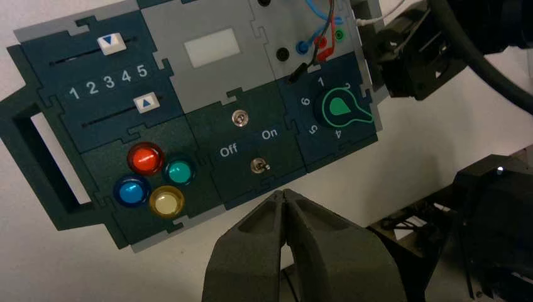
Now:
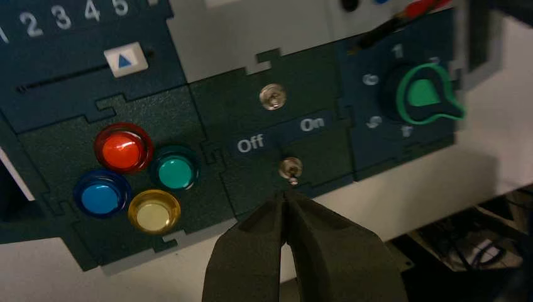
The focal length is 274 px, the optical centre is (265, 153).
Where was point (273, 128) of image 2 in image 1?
[243, 139]
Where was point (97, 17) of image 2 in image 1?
[129, 80]
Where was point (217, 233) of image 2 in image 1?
[211, 218]
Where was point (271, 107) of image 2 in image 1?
[240, 124]
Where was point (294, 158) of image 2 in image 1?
[260, 158]
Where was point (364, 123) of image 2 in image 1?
[306, 130]
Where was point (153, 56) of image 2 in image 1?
[162, 99]
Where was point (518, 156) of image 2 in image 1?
[452, 152]
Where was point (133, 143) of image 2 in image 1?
[152, 155]
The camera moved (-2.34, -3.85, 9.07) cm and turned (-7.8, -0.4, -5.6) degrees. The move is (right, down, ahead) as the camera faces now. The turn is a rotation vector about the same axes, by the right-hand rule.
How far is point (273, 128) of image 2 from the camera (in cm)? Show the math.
Same point in image 1: (243, 139)
Lens distortion: small
Corrected for the turn = (243, 139) rotated by (7.8, 0.4, 5.6) degrees = (248, 99)
Disparity in y = 99 − 128 = -29 px
Pixels from centre = 99 − 153 = -54 px
Depth = (focal length × move down − pixels from centre × move ahead) ÷ disparity = (274 × (-3.85) − (-54) × 9.07) ÷ (-29) = (-1054.9 − (-489.78)) ÷ (-29) = -565.12 ÷ (-29) = 19.5 cm
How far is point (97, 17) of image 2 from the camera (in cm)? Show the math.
Same point in image 1: (129, 80)
Lens distortion: small
Corrected for the turn = (129, 80) rotated by (7.8, 0.4, 5.6) degrees = (135, 25)
Disparity in x = 135 − 97 = 38 px
Pixels from centre = 135 − 265 = -130 px
Depth = (focal length × move right − pixels from centre × move ahead) ÷ disparity = (274 × (-2.34) − (-130) × 9.07) ÷ 38 = (-641.16 − (-1179.1)) ÷ 38 = 537.94 ÷ 38 = 14.2 cm
